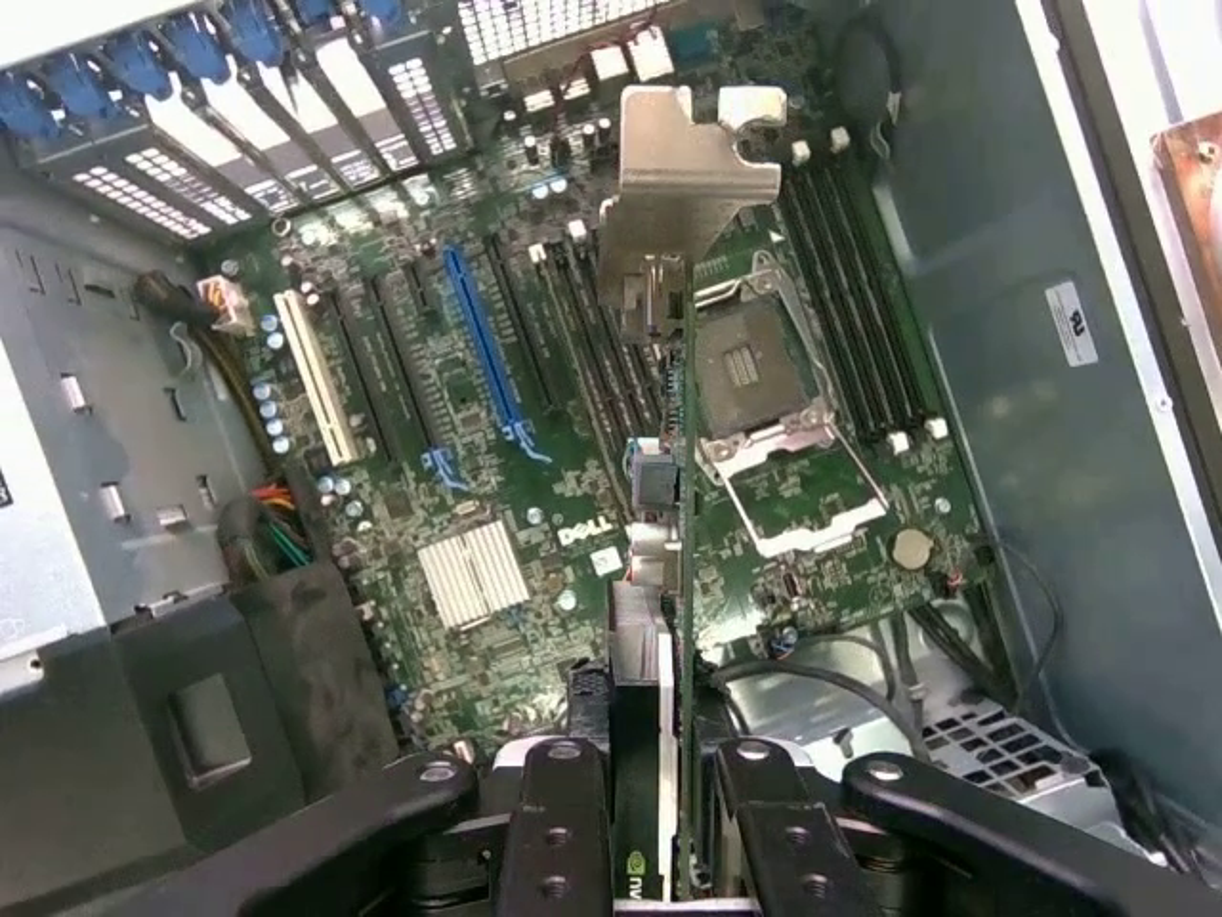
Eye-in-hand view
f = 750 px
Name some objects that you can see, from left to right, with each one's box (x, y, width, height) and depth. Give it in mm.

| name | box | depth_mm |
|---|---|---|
| blue plastic clip | [44, 53, 76, 67] | 241 |
| blue plastic clip | [103, 31, 69, 70] | 242 |
| blue plastic clip | [164, 13, 67, 71] | 243 |
| green motherboard | [206, 23, 777, 728] | 369 |
| black RAM slot | [323, 292, 80, 170] | 367 |
| black RAM slot | [365, 275, 74, 174] | 368 |
| blue PCIe slot | [443, 245, 107, 217] | 363 |
| black RAM slot | [483, 233, 75, 178] | 360 |
| black RAM slot | [538, 258, 94, 262] | 370 |
| black RAM slot | [548, 243, 86, 202] | 368 |
| black RAM slot | [577, 250, 84, 186] | 370 |
| CPU socket | [691, 250, 197, 308] | 371 |
| black RAM slot | [779, 172, 94, 265] | 372 |
| black RAM slot | [790, 170, 98, 269] | 371 |
| black RAM slot | [798, 170, 101, 262] | 371 |
| black RAM slot | [808, 170, 110, 258] | 371 |
| black RAM slot | [831, 164, 99, 258] | 370 |

